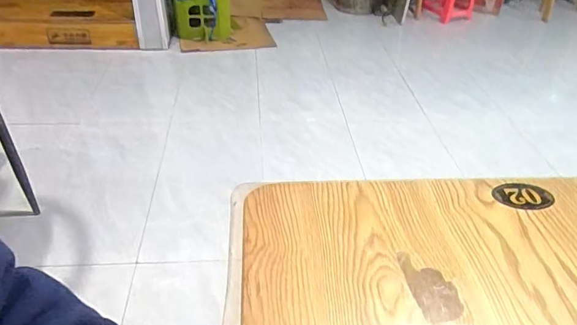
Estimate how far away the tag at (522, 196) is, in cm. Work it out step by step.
Opposite edges: (491, 192), (554, 201)
Physical size ≈ 8.1 cm
Size in the image = sqrt((554 - 491)^2 + (201 - 192)^2) = 64 px
Focal length ≈ 440 px
Depth = focal length * physical size / size in the image = 440 * 8.1 / 64 = 55.7 cm
